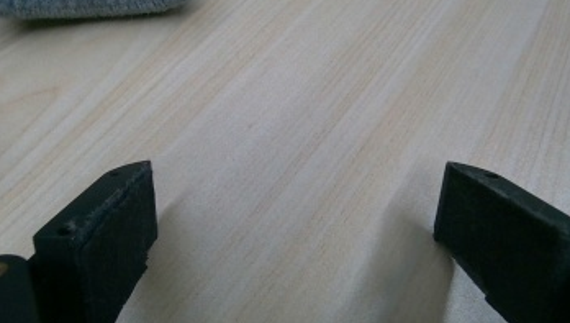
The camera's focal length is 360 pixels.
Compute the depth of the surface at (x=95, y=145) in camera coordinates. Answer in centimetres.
~11.3 centimetres
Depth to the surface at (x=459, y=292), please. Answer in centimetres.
~9.9 centimetres
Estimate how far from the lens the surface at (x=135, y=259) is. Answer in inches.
~3.0 inches
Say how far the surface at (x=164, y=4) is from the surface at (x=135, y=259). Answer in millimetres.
~101 millimetres
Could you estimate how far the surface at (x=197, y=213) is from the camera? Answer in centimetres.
~10.5 centimetres
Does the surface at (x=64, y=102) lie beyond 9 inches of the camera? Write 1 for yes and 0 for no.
0
